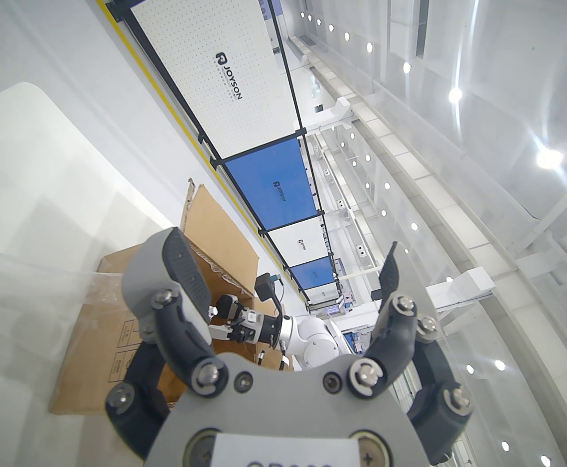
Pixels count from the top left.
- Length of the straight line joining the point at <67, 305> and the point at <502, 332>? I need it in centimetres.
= 565
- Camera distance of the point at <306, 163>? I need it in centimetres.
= 266
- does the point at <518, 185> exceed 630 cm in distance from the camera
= No.
